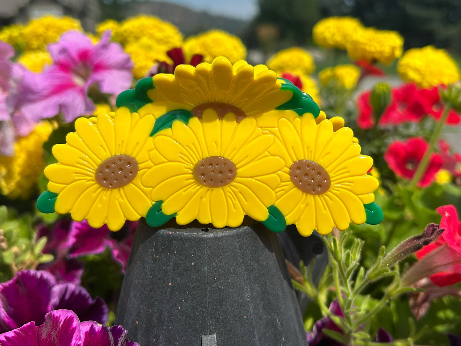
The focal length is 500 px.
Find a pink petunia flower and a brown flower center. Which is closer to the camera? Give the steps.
Pink petunia flower: pixel (75, 77), depth ≈ 23.3 cm
Brown flower center: pixel (219, 110), depth ≈ 16.3 cm
Compare the depths: 16.3 < 23.3
Closer: brown flower center
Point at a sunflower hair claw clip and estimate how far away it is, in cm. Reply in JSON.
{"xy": [212, 156], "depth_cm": 16.1}
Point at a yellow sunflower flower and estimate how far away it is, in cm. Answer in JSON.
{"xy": [217, 90], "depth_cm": 15.6}
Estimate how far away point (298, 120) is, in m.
0.162
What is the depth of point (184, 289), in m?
0.159
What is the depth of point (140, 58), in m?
0.274
